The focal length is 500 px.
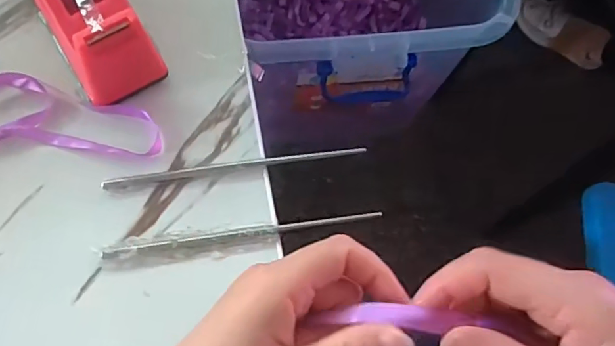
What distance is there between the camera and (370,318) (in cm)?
22.1

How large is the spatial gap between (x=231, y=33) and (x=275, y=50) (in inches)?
6.07

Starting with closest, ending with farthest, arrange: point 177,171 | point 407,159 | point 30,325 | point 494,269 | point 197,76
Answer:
1. point 494,269
2. point 30,325
3. point 177,171
4. point 197,76
5. point 407,159

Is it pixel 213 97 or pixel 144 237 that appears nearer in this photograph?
pixel 144 237

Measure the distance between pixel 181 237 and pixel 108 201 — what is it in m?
0.06

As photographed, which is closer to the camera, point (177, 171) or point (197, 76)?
point (177, 171)

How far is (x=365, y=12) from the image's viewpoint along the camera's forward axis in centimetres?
74.1

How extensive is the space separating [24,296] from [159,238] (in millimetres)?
93

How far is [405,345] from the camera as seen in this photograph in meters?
0.21

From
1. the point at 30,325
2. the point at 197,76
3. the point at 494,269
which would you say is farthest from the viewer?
the point at 197,76

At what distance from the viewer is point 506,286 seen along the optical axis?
0.705 ft

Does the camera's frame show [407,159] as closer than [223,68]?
No

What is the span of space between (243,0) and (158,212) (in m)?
0.49

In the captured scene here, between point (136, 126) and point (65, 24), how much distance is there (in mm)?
85

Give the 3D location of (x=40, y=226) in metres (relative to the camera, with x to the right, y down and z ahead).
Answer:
(-0.180, 0.036, 0.317)

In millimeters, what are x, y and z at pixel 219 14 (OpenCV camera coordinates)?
(-73, -130, 404)

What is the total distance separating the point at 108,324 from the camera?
302 millimetres

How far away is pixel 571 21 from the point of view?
117.0cm

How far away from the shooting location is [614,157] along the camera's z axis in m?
0.74

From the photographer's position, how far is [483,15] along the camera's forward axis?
0.62 meters

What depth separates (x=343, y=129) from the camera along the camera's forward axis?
784 millimetres

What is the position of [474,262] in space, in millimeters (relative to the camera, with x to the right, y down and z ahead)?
(66, 36, 218)

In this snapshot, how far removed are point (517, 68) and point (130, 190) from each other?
1.16 m
